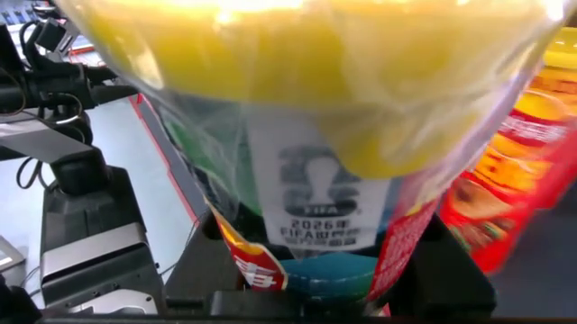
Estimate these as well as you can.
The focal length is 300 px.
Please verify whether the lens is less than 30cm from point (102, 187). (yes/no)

no

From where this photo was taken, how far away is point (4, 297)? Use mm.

about 261mm

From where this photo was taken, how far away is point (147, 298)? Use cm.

about 40.2cm

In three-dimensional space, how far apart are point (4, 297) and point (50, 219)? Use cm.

about 27.1cm

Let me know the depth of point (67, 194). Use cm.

about 52.2cm

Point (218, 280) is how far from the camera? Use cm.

about 7.7cm

